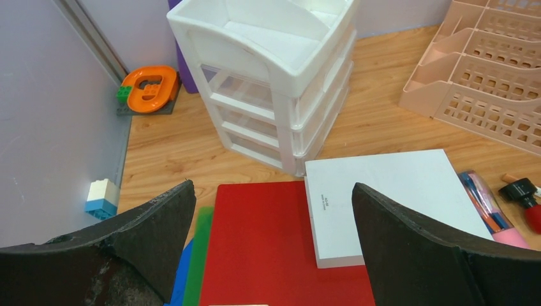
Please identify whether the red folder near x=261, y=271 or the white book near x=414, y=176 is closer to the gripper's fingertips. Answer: The red folder
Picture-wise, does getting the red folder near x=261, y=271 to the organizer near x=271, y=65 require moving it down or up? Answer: Up
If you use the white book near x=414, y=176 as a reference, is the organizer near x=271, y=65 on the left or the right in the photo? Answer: Left
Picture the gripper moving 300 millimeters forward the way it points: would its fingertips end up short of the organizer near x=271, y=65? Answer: No
